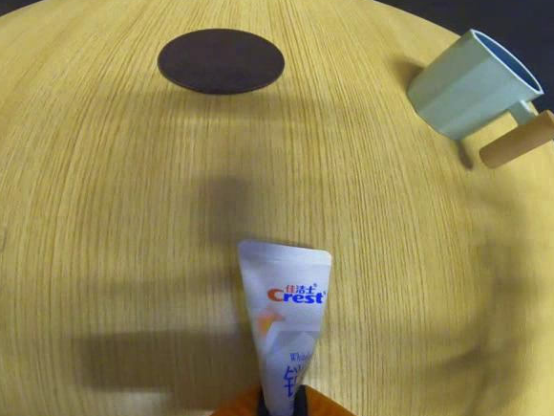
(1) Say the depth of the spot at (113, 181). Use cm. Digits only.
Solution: 16.4
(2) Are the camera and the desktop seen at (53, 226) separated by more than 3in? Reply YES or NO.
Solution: YES
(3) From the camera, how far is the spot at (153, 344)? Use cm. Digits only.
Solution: 13.5
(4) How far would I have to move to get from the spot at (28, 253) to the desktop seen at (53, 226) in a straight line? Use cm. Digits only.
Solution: 2.5
